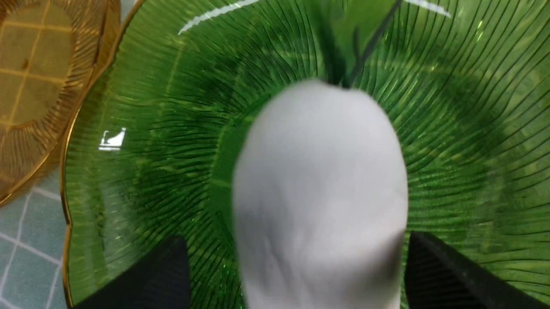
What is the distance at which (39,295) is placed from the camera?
26.0cm

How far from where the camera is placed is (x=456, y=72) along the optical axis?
17.8 cm

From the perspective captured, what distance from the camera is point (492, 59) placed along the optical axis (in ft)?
0.548

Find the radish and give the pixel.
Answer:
[319,188]

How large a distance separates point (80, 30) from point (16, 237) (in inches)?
6.16

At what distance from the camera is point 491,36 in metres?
0.164

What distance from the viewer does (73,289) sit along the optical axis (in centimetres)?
19.6

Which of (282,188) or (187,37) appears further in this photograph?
(187,37)

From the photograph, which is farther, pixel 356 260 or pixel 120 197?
pixel 120 197

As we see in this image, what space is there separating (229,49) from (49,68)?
6.48 inches

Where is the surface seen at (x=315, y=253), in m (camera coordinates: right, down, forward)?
(0.009, 0.027, 0.113)

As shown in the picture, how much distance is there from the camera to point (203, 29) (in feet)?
0.696

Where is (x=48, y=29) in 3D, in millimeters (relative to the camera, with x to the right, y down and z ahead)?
(-182, -103, 303)

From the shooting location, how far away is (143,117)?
22.6 centimetres

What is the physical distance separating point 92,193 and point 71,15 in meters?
0.158

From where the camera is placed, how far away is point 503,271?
0.505ft

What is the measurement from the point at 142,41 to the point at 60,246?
0.149 m

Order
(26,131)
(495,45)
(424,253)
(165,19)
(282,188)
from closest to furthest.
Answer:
1. (424,253)
2. (282,188)
3. (495,45)
4. (165,19)
5. (26,131)
